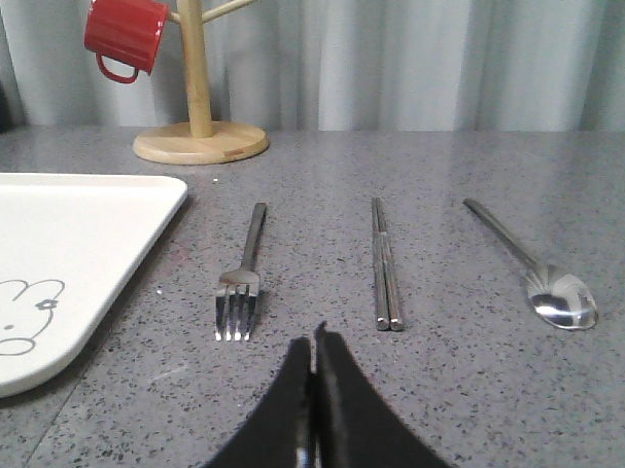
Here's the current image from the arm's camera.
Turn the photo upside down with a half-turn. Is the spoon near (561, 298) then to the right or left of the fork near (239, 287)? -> left
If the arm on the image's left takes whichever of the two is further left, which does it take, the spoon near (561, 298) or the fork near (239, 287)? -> the fork
